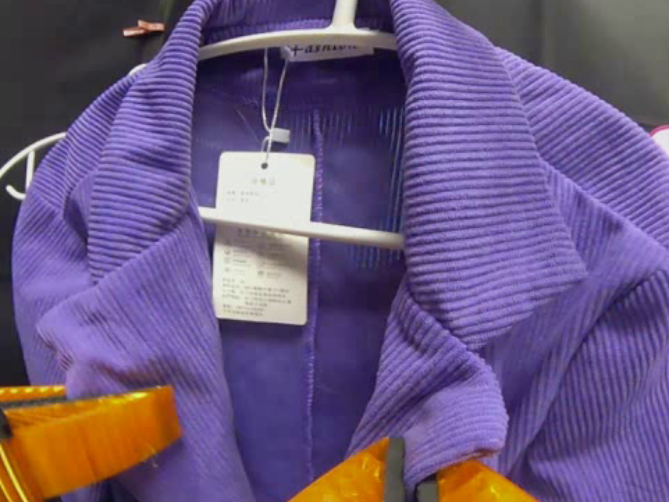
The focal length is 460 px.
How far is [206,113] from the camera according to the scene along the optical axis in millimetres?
217

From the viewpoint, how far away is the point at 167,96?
0.589 feet

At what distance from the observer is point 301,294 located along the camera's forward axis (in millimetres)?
220

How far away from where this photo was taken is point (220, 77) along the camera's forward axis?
0.211 meters

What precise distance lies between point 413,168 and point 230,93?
123mm

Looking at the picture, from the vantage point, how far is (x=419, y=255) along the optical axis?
14.5 centimetres

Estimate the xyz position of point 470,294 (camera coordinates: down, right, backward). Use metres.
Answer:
(0.017, 0.045, -0.142)

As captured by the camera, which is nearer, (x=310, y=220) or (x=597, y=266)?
(x=597, y=266)

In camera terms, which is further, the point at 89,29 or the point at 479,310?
the point at 89,29

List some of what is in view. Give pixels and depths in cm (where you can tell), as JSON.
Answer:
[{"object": "white hanger", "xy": [337, 29]}, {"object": "tag", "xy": [263, 245], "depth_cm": 22.0}]

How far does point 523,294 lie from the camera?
5.78 inches

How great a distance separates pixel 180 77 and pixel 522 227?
162 mm

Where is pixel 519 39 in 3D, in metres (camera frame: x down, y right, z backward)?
(-0.375, 0.276, -0.574)

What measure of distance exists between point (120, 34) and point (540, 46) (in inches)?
37.46

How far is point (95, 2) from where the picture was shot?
837mm

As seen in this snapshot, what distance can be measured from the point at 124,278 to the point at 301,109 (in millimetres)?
122

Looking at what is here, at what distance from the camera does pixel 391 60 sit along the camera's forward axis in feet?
0.616

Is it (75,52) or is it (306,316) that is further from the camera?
(75,52)
